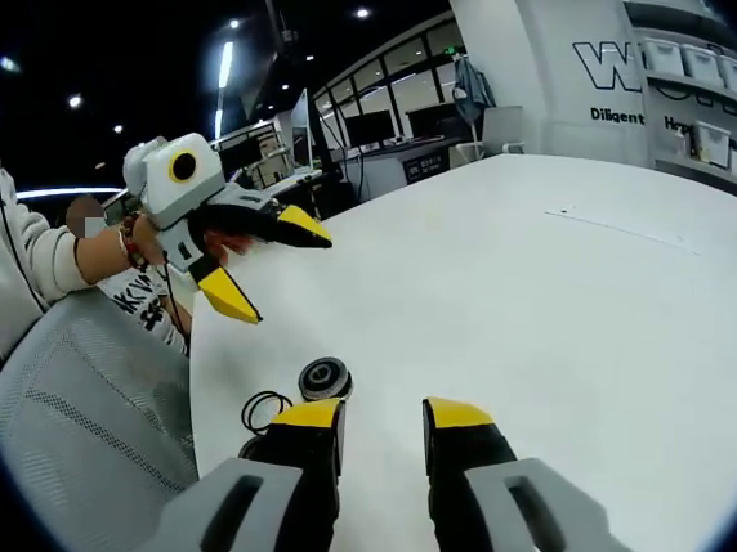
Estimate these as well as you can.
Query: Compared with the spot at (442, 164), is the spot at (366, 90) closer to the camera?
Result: No
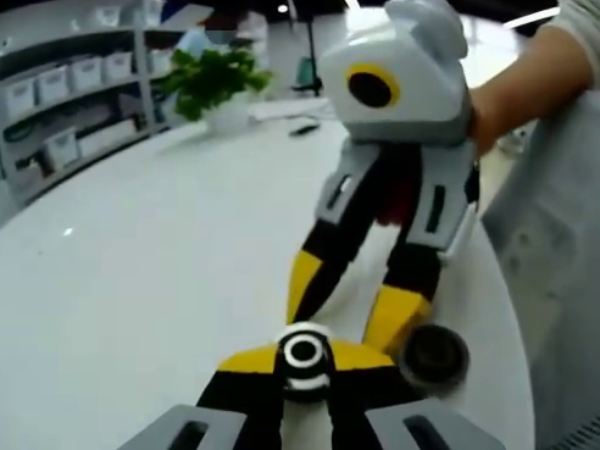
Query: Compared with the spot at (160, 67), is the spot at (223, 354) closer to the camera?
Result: Yes
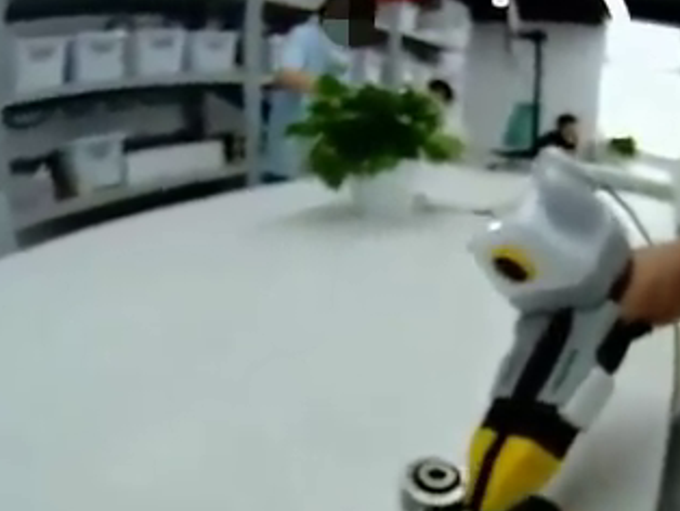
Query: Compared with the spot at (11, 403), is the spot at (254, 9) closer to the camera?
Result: No
